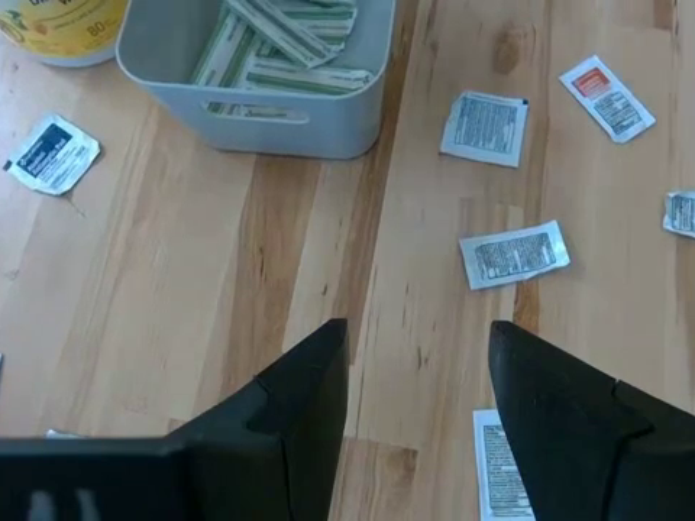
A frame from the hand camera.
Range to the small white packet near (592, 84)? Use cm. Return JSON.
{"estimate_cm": 31.2}

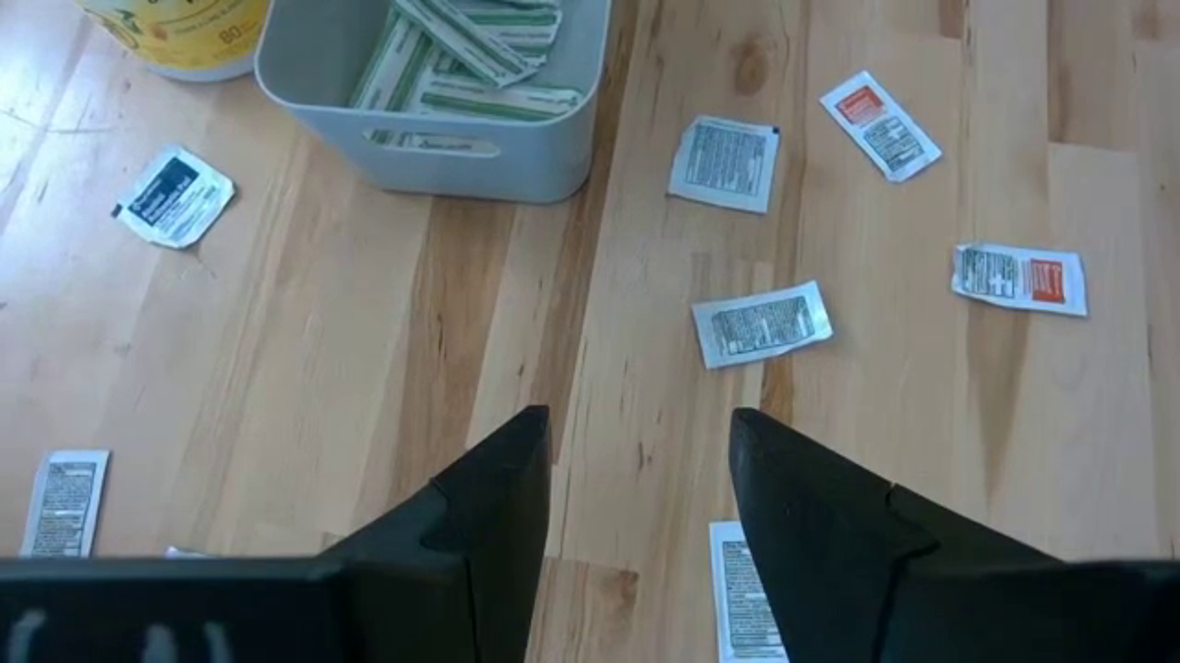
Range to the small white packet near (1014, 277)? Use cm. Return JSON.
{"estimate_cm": 28.7}

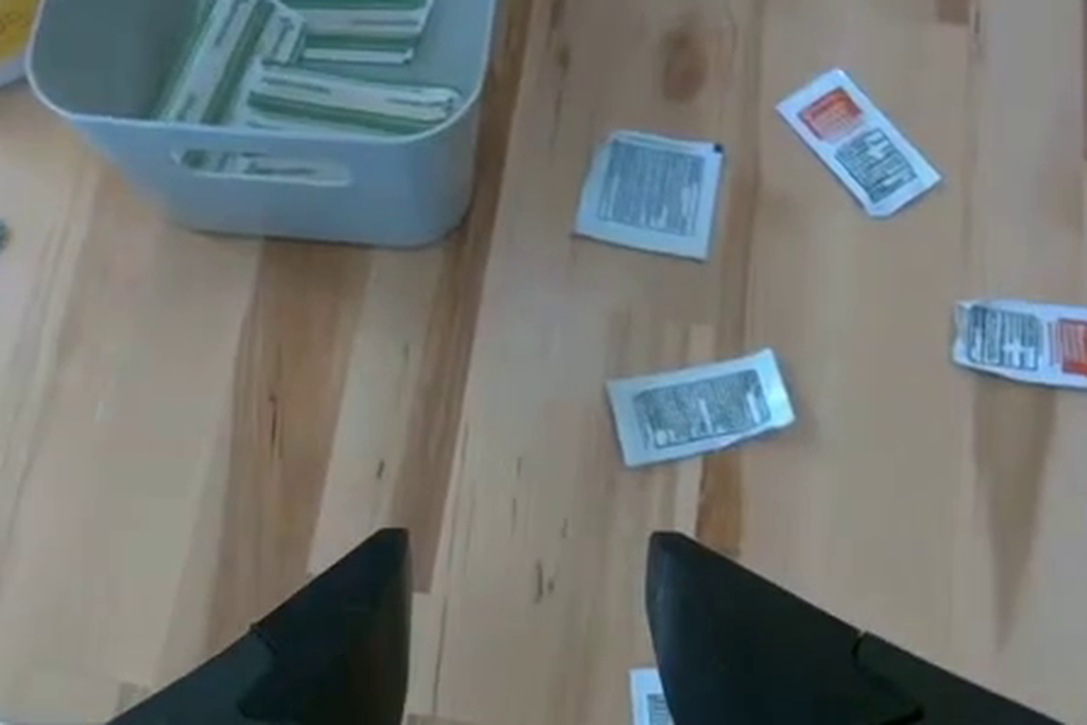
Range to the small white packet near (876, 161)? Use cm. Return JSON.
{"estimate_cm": 30.3}

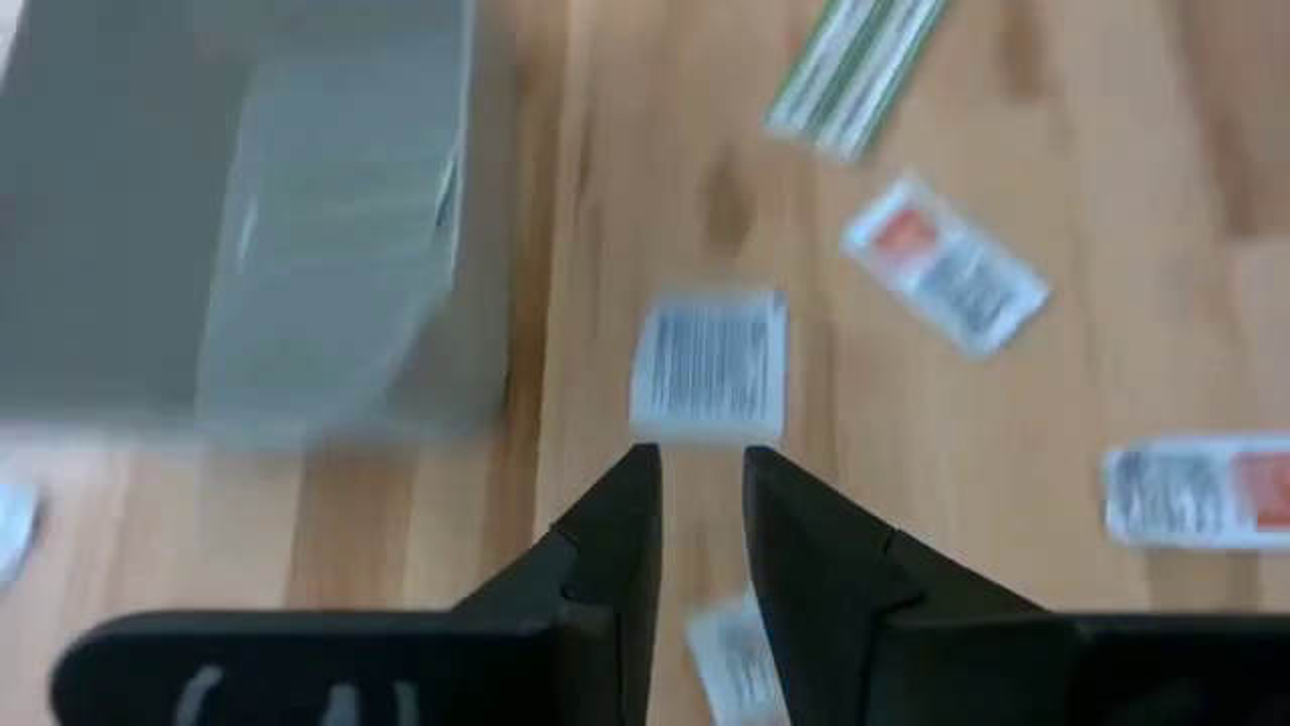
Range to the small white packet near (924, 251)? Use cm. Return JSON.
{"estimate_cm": 21.9}

